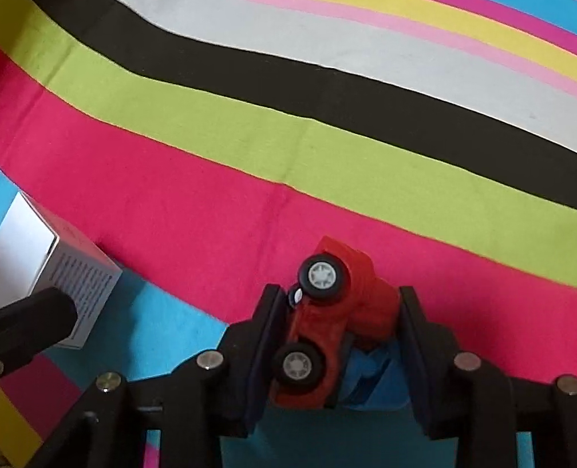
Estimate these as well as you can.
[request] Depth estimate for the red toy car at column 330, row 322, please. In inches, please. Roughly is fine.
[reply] Roughly 3 in.
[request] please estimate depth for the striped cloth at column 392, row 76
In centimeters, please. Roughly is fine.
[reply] Roughly 18 cm.
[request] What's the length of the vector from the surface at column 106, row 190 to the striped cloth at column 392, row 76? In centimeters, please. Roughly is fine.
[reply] Roughly 17 cm.
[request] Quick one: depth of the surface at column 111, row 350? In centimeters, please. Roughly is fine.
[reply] Roughly 14 cm.
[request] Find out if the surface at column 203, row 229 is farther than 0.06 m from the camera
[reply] Yes.
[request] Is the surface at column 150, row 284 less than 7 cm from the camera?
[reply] No.
